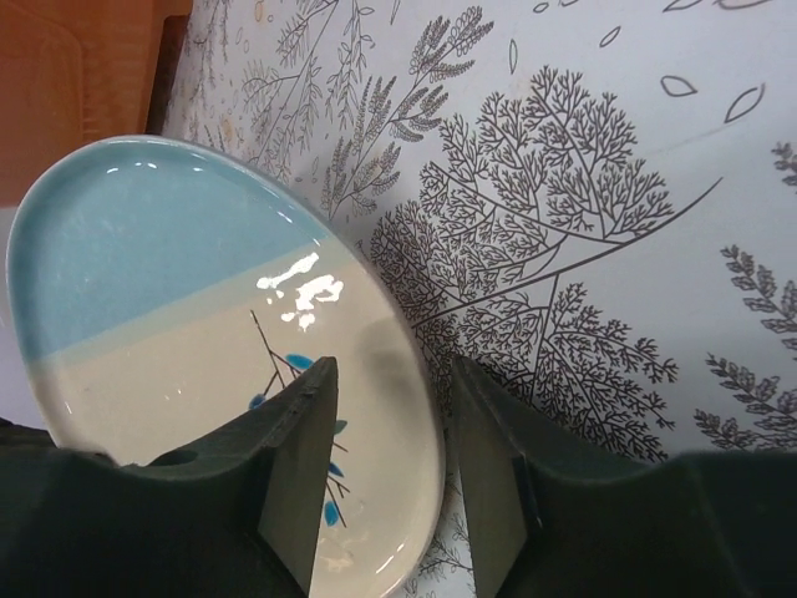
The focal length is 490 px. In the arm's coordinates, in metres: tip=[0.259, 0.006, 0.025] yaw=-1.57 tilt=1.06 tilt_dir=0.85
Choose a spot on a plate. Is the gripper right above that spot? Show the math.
Plate: pixel (178, 287)
Where the gripper would land: (406, 364)
Offset right in the image ≈ -0.082 m
Offset up in the image ≈ 0.016 m
Image right, in the arm's axes = (cos(yaw), sin(yaw)) = (cos(-1.57), sin(-1.57)) = (0.001, -1.000)
Image up, in the arm's axes = (-sin(yaw), cos(yaw)) = (1.000, 0.001)
Move = offset right * image right + offset up * image up = -0.082 * (0.001, -1.000) + 0.016 * (1.000, 0.001) = (0.016, 0.082) m
Goal = tip + move = (0.259, 0.006) + (0.016, 0.082) = (0.275, 0.088) m
Distance to move = sqrt(0.016^2 + 0.082^2) = 0.084 m
Lined up (within 0.02 m)? 0.084 >= 0.02, so no
